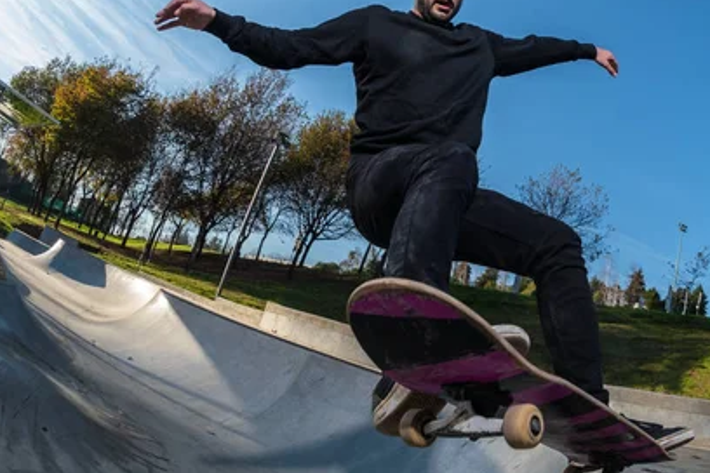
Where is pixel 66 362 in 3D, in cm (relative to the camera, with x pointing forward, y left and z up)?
(492, 231, -101)

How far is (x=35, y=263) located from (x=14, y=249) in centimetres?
305

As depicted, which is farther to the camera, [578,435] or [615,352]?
[615,352]

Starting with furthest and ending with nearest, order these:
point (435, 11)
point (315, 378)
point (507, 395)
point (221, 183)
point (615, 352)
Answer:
point (221, 183), point (615, 352), point (315, 378), point (435, 11), point (507, 395)

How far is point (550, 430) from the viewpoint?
2.75m

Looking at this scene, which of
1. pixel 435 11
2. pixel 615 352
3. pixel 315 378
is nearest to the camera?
pixel 435 11

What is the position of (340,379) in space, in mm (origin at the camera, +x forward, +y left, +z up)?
(6336, 152, -1489)

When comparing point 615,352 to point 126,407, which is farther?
point 615,352

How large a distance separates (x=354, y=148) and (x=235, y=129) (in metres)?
30.7

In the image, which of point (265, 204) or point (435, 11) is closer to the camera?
point (435, 11)

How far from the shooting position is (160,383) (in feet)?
19.8

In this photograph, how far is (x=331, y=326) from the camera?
15816mm

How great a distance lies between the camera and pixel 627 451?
2786mm

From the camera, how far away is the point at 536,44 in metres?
3.26

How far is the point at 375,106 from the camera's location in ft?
9.28

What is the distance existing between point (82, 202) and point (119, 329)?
45.9m

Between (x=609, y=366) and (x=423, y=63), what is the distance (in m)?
15.5

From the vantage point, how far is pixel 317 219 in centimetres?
3498

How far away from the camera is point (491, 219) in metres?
2.72

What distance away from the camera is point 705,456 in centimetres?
828

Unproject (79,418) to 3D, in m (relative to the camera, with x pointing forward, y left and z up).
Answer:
(3.21, 1.44, -0.95)

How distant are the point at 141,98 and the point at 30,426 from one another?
3671 centimetres

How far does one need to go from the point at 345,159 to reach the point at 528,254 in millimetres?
31914
